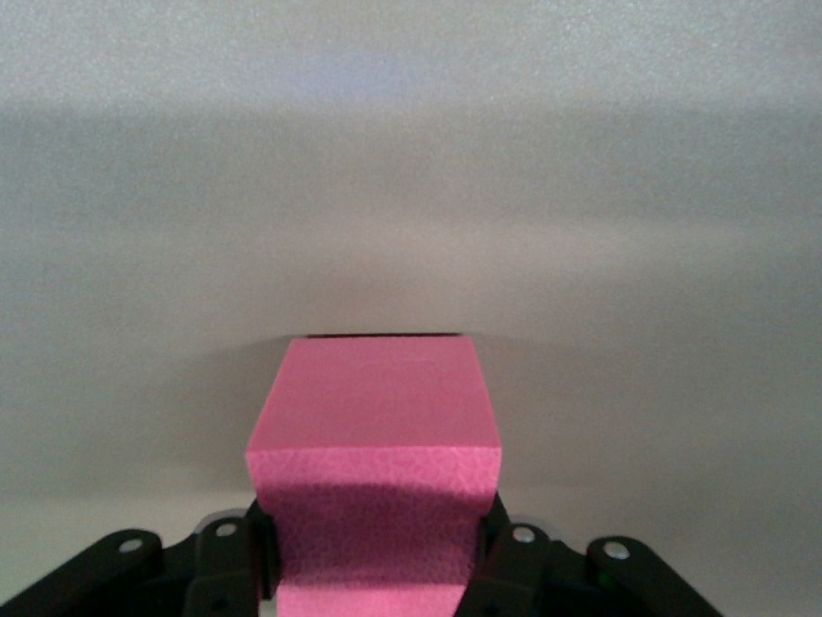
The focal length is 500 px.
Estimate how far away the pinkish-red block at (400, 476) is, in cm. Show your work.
True span ≈ 5.8 cm
Edges: (251, 476), (497, 476)
Span in the image = 497 − 251 = 246 px
Depth = focal length × true span / span in the image = 500 × 5.8 / 246 = 11.8 cm
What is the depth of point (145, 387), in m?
0.177
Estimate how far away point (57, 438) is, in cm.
18.6
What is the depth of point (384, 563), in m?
0.129
